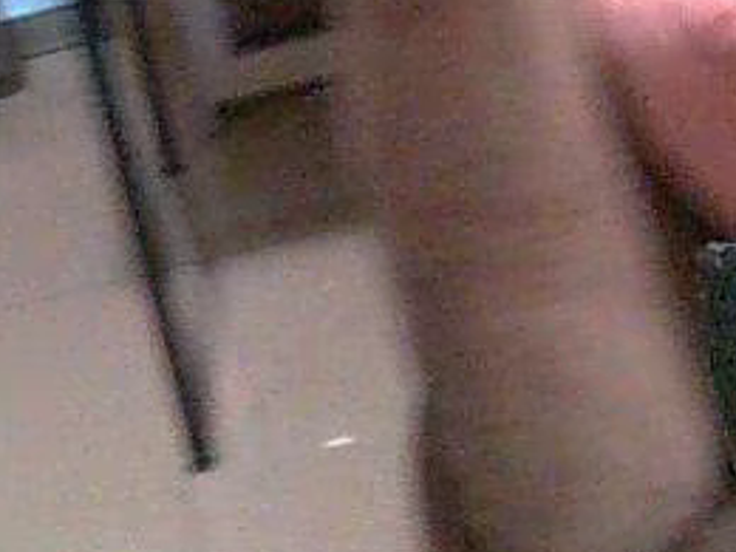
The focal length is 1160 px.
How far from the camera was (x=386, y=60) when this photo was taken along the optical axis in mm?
514

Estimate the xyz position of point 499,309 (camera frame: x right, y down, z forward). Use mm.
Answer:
(53, 13, 483)

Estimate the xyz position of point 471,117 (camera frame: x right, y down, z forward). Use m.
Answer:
(0.043, -0.067, 0.485)

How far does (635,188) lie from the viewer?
0.49 metres

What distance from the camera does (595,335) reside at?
48.9 centimetres

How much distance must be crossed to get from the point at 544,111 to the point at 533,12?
0.05 m

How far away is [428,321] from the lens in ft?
1.64

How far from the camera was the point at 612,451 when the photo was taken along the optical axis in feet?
1.67

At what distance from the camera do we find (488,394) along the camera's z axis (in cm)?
49.6

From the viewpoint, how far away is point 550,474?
1.675 feet

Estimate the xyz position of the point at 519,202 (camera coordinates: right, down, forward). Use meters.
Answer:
(0.061, -0.031, 0.480)

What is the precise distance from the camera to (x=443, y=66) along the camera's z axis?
496 mm

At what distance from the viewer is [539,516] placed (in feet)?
1.73
